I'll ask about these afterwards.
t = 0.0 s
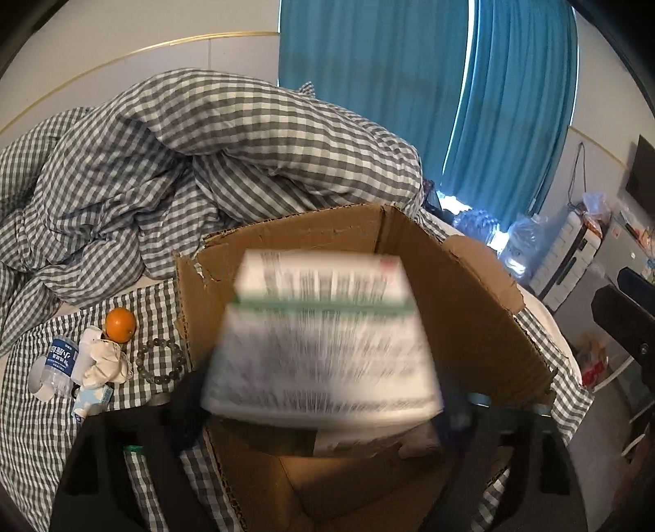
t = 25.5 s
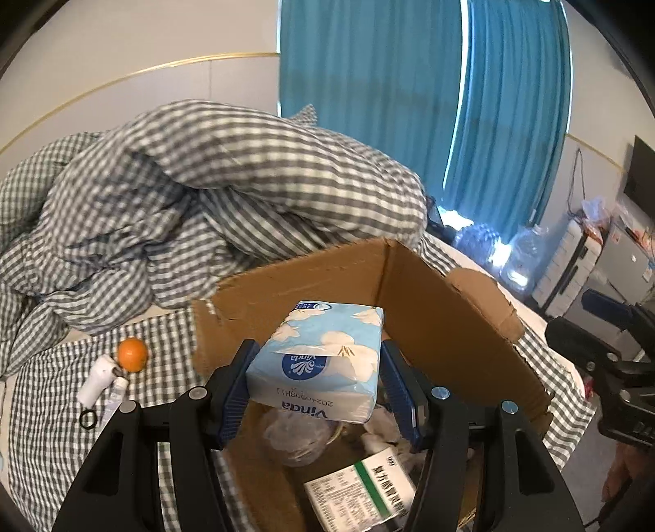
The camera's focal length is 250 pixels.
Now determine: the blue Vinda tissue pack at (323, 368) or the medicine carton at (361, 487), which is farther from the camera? The medicine carton
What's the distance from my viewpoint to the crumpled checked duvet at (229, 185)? ~11.5 in
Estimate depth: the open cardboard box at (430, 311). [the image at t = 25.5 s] ~11.0 in
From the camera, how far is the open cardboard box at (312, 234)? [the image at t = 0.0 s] ~11.1 in
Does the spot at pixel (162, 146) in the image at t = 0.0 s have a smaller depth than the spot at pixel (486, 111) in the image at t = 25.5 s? Yes
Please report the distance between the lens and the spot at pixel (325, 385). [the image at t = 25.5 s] ~3.3 in
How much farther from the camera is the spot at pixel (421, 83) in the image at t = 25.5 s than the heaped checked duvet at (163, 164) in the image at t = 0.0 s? 38.3 in
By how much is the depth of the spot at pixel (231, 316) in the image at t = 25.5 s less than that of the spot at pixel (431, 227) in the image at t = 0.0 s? 9.0 in
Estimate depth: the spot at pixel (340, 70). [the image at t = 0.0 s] ~41.6 in
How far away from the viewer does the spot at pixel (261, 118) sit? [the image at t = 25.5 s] ~10.1 in
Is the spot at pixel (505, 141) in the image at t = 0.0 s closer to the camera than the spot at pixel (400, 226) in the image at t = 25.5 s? No
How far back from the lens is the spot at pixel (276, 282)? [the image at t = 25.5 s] ~11.0 in
